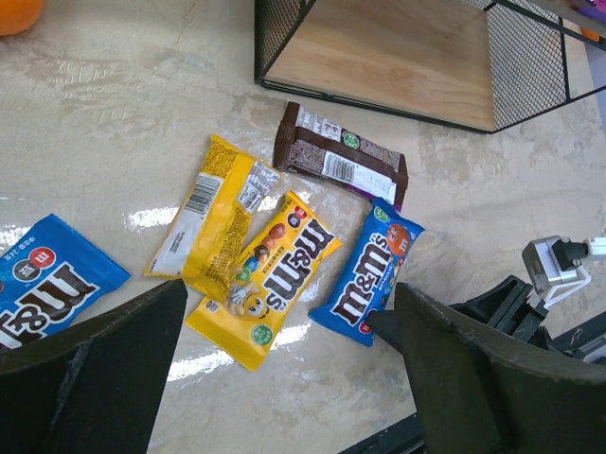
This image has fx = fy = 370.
To back off from the blue packet @ (361,292), should the gripper slide right or left? Answer: left
where is the dark brown packet @ (301,147) relative to the blue packet @ (361,292) in camera left/right, up/down, forward/back terms? Give it in inches. Use signs: + is left and up and forward. Answer: [+2.0, +4.9, +0.0]
